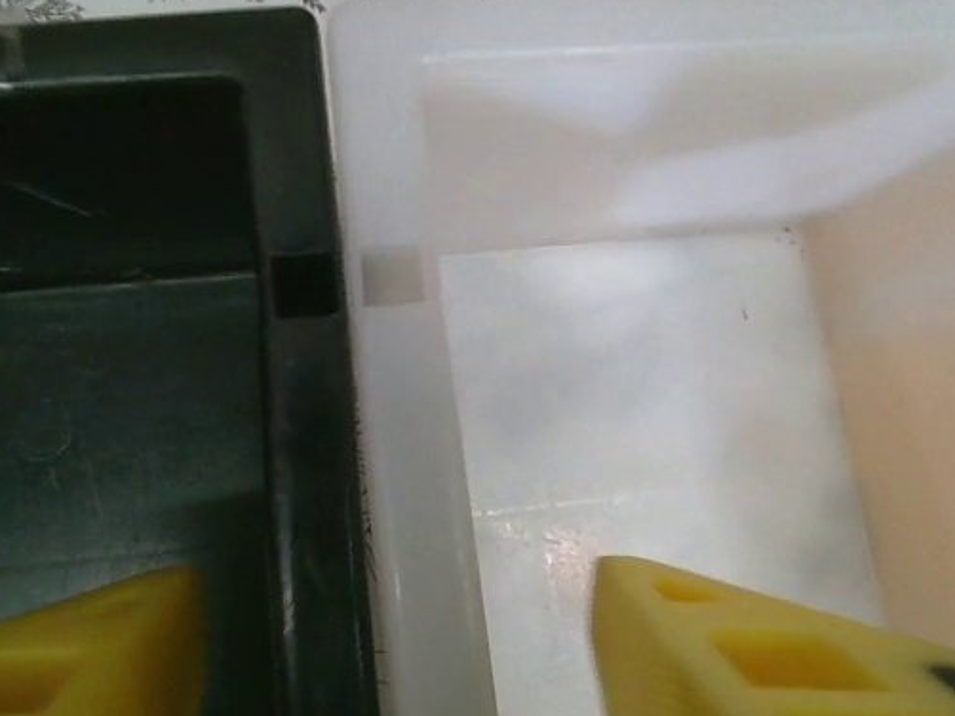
For the part of the black bin at pixel column 16, row 364 to be deleted by the crop, which half of the frame should be trimmed off, left or right? Answer: left
With the least rotation, the arm should get the black bin at pixel column 16, row 364 off the edge of the image. Should the camera yaw left or right? Answer: right
